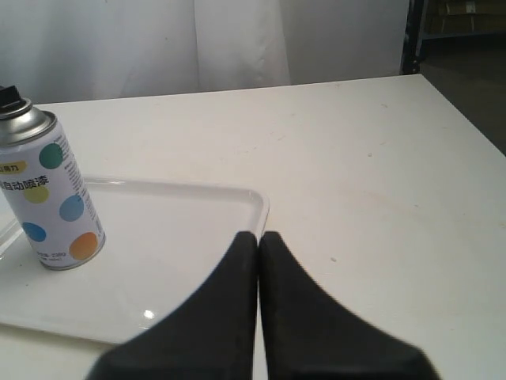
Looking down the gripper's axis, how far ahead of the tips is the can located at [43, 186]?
18.9 cm

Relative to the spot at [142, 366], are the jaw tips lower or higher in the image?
higher

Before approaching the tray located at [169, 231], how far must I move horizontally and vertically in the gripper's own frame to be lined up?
left 8.2 cm / down 11.9 cm

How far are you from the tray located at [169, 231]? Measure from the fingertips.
28.9 cm

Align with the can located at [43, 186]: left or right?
left

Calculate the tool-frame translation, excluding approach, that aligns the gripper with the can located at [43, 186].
left 16.5 cm / down 4.4 cm

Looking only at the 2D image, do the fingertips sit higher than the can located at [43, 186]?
no

